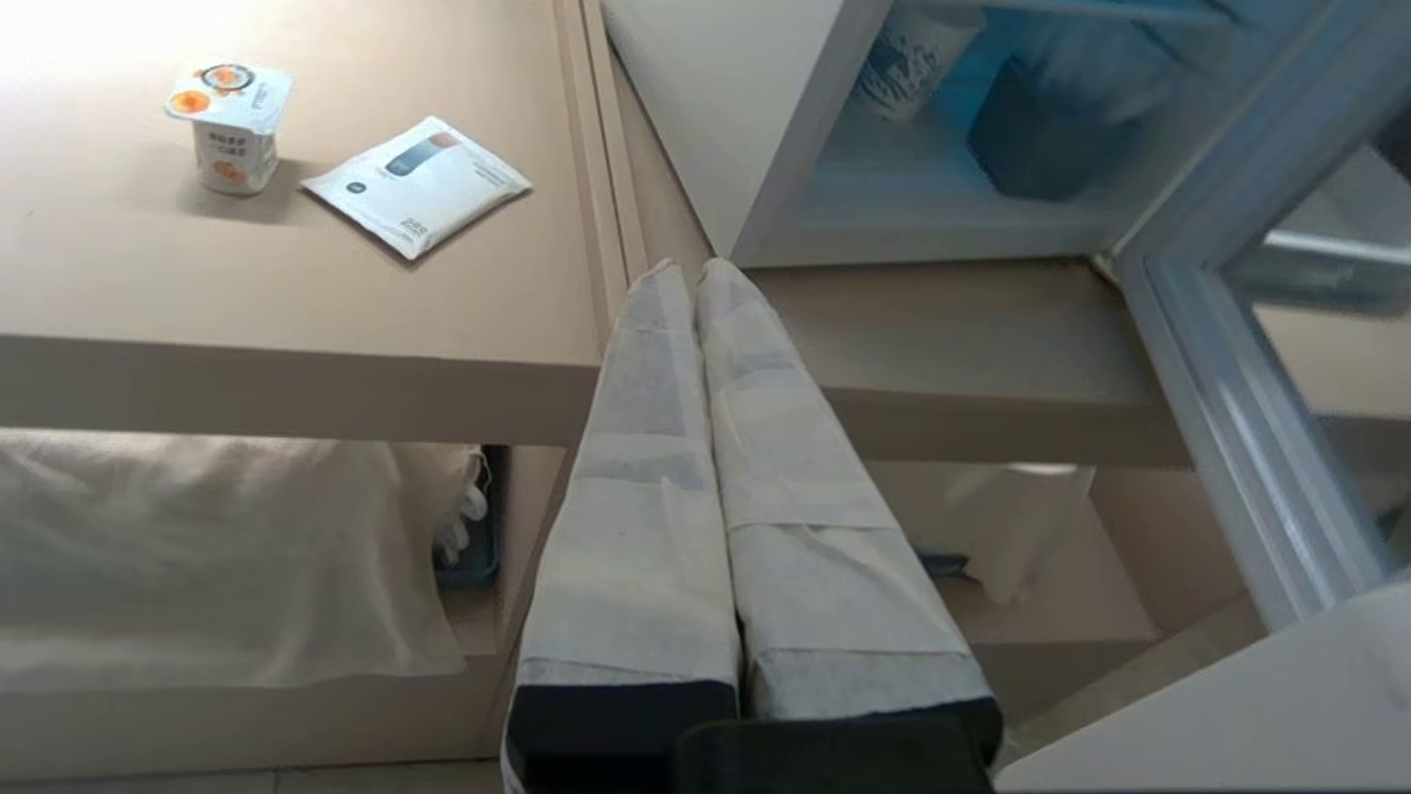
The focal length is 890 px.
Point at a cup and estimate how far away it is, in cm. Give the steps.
Pixel: (231, 126)
Endpoints: (213, 189), (232, 63)
Size in pixels = sqrt((232 - 213)^2 + (189 - 63)^2) = 127 px
Real size: about 7.8 cm
Distance = focal length * real size / size in pixels = 890 * 7.8 / 127 = 54.7 cm
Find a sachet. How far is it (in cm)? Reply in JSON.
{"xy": [418, 184], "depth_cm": 60.3}
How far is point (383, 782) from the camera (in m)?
1.09
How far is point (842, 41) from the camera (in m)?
0.48
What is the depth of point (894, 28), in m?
0.66
